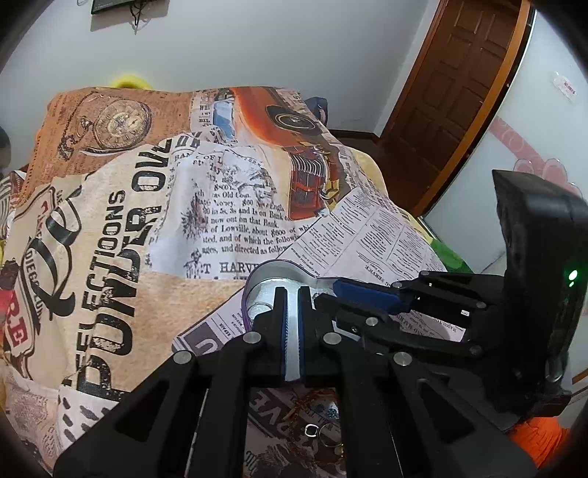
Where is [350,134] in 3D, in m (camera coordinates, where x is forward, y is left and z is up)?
(1.888, -0.510, 0.944)

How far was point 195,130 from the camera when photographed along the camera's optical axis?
1.330 ft

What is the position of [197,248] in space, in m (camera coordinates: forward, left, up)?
(0.198, 0.091, -0.010)

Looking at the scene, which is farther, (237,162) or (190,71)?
(190,71)

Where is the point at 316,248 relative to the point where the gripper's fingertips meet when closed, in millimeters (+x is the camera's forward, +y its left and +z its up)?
(111, -23, 23)

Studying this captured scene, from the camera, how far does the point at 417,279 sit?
14.6 cm

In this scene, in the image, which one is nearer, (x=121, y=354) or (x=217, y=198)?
(x=121, y=354)

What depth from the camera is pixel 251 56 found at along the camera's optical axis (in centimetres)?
96.4

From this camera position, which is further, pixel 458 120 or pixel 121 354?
pixel 458 120

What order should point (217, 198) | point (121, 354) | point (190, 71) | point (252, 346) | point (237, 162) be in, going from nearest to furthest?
point (252, 346)
point (121, 354)
point (217, 198)
point (237, 162)
point (190, 71)

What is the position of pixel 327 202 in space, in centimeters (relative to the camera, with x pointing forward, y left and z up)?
(29.8, -4.4, 4.6)

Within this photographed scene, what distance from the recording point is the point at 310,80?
126.4 centimetres

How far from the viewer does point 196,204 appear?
0.211 metres

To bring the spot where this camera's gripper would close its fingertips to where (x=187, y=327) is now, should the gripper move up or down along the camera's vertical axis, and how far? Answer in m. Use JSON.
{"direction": "down", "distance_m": 0.036}

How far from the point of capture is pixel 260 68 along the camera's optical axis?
3.455 ft

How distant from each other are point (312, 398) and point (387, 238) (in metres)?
0.208

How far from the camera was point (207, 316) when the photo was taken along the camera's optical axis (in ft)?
0.544

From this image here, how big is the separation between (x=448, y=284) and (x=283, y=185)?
0.212 metres

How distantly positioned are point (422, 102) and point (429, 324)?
196.4 centimetres

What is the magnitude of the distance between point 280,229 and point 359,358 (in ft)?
0.633

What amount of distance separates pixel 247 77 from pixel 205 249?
4.257ft

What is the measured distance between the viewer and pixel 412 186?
1.701 metres

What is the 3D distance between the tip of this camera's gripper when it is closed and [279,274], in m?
0.055

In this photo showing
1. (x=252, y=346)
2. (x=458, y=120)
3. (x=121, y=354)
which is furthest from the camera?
(x=458, y=120)

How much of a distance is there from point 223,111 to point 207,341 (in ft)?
1.832

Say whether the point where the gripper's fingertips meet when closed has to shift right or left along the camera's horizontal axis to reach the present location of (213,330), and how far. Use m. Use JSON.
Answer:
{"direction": "left", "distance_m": 0.064}

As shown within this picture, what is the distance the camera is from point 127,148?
11.82 inches
